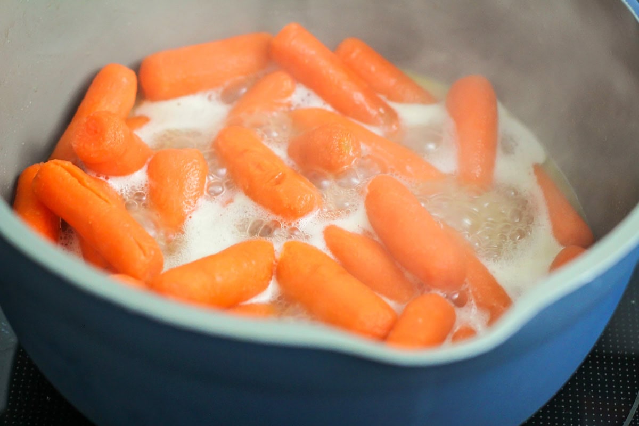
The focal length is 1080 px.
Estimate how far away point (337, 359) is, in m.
0.234
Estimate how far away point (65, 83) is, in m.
0.352
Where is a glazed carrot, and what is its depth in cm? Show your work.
Location: (371, 142)
Edge pixels: (293, 111), (443, 177)
Span in the image = sqrt((443 - 293)^2 + (177 - 111)^2) = 164 px
Physical span ≈ 5.3 cm
Depth = focal length * physical span / span in the image = 1080 * 5.3 / 164 = 34.9 cm
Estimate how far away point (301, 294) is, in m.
0.295
